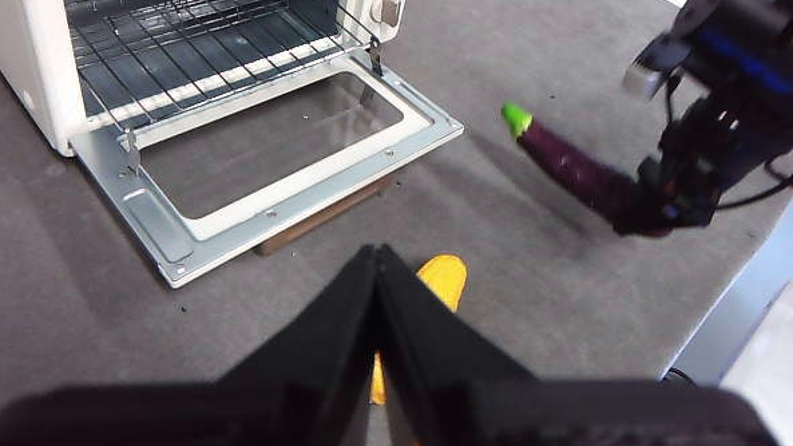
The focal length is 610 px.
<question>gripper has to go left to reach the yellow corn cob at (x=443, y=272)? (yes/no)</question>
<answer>No</answer>
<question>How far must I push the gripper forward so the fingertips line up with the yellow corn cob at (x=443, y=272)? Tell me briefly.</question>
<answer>Approximately 11.0 inches.</answer>
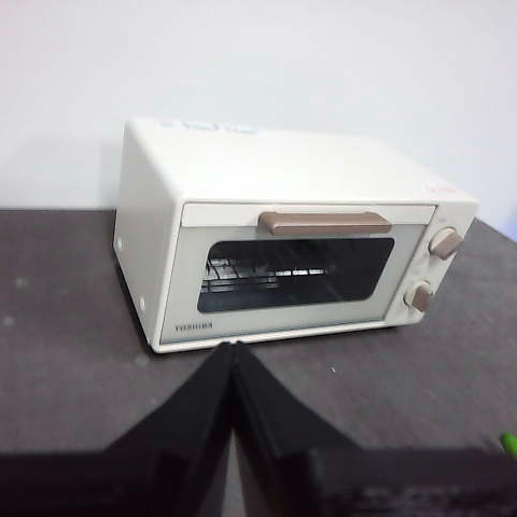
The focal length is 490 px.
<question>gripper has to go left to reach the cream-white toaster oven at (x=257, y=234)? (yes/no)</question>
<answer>No</answer>
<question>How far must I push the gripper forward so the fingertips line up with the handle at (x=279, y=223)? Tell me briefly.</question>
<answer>Approximately 12.0 inches.</answer>
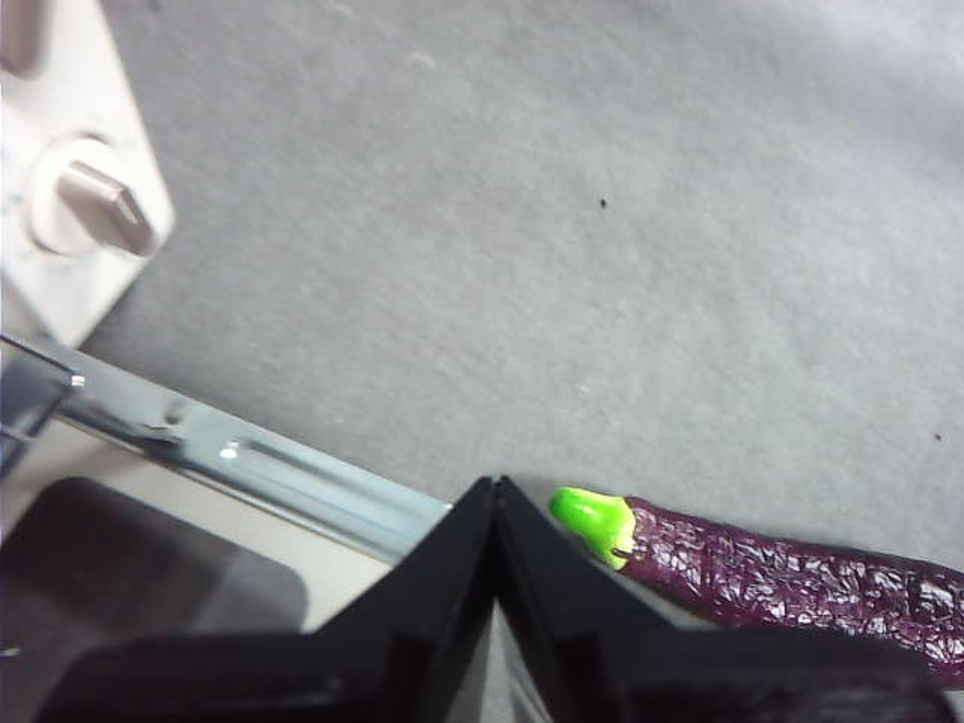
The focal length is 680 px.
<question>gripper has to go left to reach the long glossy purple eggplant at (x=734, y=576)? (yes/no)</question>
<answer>No</answer>
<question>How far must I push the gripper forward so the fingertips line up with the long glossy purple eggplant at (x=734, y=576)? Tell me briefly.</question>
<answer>Approximately 3.7 inches.</answer>
